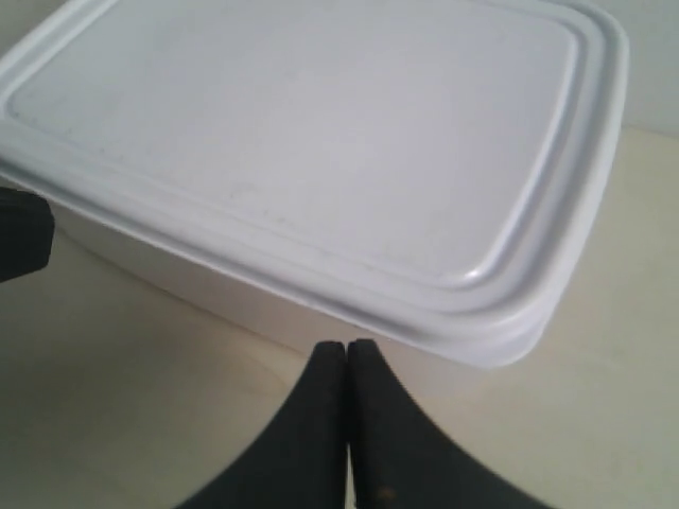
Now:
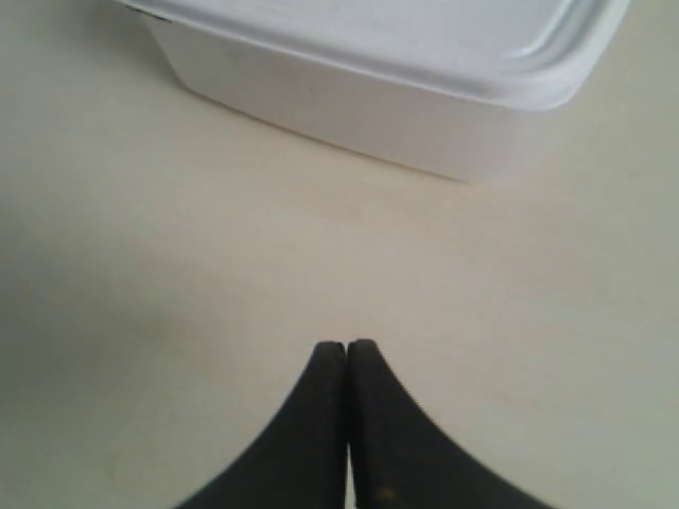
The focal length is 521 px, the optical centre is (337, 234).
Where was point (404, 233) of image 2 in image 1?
hidden
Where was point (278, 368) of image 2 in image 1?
out of view
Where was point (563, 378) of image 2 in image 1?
out of view
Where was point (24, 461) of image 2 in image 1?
out of view
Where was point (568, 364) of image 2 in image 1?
out of view
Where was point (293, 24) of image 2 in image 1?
[207, 178]
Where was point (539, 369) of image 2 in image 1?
out of view
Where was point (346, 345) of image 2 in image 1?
on the gripper
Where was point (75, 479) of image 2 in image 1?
out of view
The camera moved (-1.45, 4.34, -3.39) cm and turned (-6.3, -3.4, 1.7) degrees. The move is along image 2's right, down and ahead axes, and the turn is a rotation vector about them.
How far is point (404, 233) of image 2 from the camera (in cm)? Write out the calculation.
In image 1: hidden, so can't triangulate
Estimated depth ≈ 21.5 cm
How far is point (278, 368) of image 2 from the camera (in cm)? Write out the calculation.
In image 1: out of view, so can't triangulate
Estimated depth ≈ 19.6 cm
